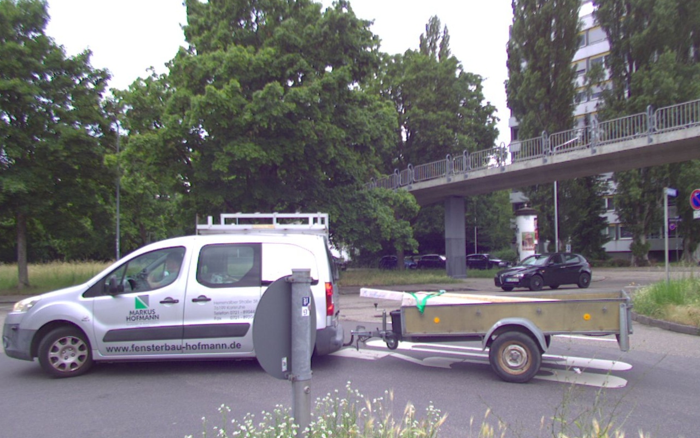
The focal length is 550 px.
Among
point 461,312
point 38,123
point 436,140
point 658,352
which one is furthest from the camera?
point 436,140

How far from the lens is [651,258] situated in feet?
172

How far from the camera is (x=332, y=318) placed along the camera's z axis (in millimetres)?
6644

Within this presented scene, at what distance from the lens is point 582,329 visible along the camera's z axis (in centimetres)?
577

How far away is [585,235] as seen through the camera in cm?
5083

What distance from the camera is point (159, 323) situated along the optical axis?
21.6 feet

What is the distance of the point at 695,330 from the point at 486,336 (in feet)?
19.4

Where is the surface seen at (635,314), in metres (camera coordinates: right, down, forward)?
(2.97, 0.96, 5.55)

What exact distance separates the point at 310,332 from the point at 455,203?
79.8ft

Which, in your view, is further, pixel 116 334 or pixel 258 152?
pixel 258 152

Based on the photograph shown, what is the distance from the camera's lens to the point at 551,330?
5.78m

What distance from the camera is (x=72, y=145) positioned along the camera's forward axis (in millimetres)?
21915

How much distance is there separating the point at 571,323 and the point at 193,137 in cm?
1787

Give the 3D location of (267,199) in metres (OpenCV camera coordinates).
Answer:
(-3.35, -0.75, 22.43)

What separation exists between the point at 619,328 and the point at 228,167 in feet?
55.7

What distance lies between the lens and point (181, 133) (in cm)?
1951

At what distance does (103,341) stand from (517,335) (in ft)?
16.3

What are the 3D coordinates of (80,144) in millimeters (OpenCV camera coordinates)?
(-10636, -2840, 22013)

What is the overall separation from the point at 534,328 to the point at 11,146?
21.9 m

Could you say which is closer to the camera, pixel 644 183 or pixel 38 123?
pixel 38 123

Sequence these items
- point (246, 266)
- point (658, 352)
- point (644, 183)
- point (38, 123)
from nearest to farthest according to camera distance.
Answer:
point (246, 266) → point (658, 352) → point (38, 123) → point (644, 183)

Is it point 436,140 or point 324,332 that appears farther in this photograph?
point 436,140

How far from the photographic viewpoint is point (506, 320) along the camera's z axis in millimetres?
6124
